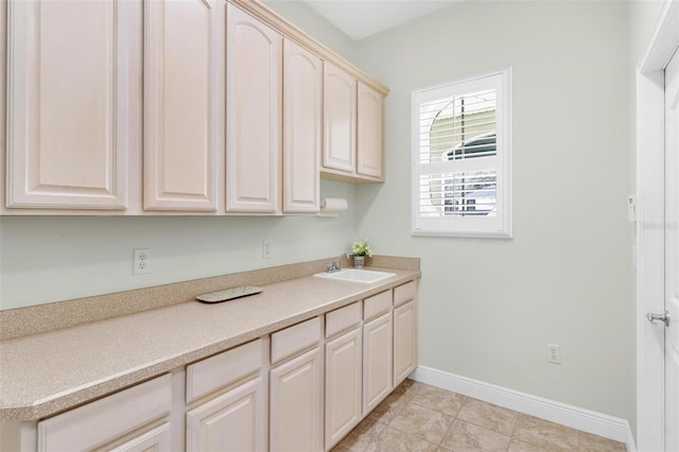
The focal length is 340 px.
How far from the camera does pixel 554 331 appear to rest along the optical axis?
7.48 feet

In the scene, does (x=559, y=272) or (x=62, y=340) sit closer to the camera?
(x=62, y=340)

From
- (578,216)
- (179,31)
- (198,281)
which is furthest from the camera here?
(578,216)

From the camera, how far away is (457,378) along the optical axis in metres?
2.64

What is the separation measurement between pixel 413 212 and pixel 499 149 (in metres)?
0.80

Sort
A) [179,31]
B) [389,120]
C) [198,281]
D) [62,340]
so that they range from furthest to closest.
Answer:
[389,120], [198,281], [179,31], [62,340]

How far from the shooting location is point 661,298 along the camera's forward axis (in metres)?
1.54

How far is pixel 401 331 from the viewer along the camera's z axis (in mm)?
2555

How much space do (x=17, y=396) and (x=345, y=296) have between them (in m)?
1.36

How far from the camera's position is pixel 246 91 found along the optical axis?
1735 mm

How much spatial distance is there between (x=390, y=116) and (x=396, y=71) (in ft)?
1.24

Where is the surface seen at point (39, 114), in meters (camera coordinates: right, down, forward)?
(-0.96, -0.36, 1.08)

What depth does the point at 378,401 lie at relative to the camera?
2250mm

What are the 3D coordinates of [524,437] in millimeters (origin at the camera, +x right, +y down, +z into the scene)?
(1143, 1307, 2094)

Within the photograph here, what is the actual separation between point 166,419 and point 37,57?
4.02 feet

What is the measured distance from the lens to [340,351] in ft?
6.18

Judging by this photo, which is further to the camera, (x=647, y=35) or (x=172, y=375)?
(x=647, y=35)

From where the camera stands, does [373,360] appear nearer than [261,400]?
No

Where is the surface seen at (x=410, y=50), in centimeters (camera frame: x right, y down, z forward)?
(60, -148, 287)

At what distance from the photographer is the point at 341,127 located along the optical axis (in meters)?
2.42

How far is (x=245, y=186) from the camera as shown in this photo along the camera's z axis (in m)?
1.74

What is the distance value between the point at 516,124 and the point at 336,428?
2.27m

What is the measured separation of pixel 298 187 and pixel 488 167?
4.68ft
